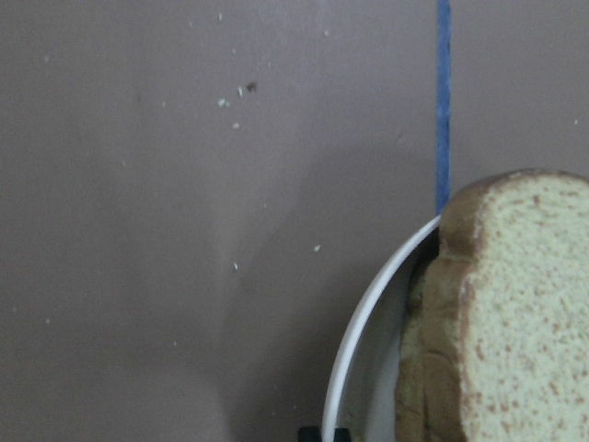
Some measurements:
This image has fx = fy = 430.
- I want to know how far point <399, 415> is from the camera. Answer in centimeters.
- Its depth is about 16 cm.
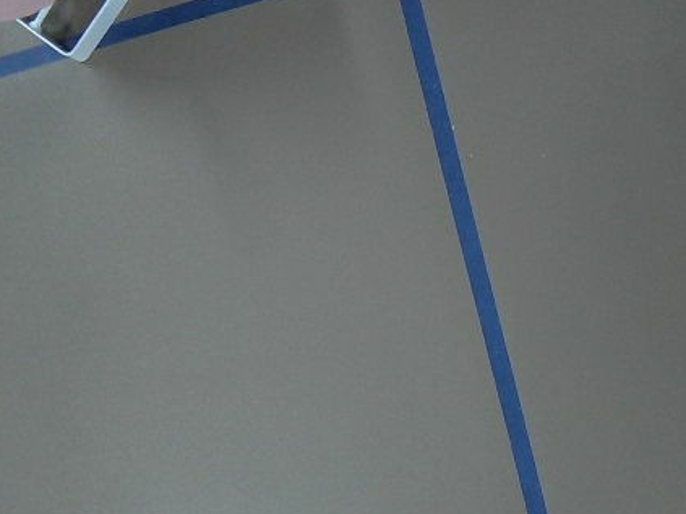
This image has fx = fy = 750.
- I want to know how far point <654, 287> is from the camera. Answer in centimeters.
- Its depth is about 37 cm.
